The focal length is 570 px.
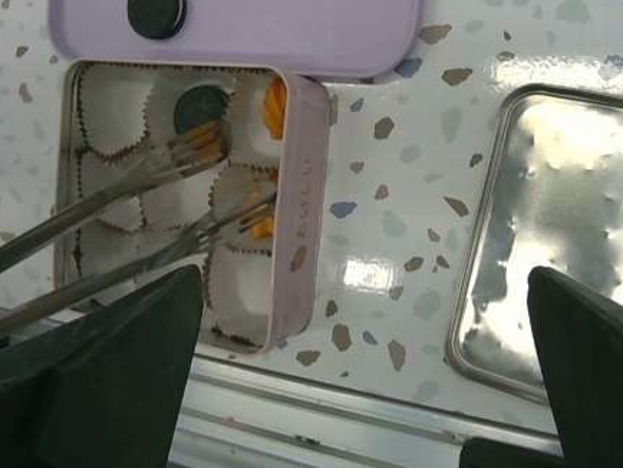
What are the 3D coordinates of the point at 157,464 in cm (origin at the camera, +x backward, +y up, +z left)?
(-12.3, -4.8, 3.2)

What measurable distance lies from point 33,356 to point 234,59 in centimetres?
34.5

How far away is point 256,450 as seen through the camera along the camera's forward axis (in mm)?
430

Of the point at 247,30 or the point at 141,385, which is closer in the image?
the point at 141,385

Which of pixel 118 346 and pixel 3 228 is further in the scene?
pixel 3 228

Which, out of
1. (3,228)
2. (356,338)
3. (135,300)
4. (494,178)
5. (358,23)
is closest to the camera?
(135,300)

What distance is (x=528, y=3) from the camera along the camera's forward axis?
31.8 cm

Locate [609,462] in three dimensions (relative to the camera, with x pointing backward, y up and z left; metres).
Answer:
(-0.096, -0.041, -0.053)

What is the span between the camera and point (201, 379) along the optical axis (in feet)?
1.471

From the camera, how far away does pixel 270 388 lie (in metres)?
0.422

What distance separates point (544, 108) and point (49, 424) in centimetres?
31.1

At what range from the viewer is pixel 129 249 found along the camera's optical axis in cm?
43.0

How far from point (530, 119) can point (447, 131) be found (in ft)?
0.168

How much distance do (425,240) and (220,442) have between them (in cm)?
22.6

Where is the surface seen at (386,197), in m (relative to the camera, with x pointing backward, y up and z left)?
(-0.369, 0.024, -0.050)

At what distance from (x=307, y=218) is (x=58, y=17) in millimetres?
275

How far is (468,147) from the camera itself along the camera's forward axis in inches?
13.48

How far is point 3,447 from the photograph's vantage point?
7.3 cm

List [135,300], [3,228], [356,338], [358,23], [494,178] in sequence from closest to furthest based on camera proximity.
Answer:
[135,300]
[494,178]
[358,23]
[356,338]
[3,228]

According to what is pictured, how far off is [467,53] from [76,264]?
12.71 inches

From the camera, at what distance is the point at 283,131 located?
1.190 feet

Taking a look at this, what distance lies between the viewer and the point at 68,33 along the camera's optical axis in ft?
1.542

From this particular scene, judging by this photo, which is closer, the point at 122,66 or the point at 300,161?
the point at 300,161
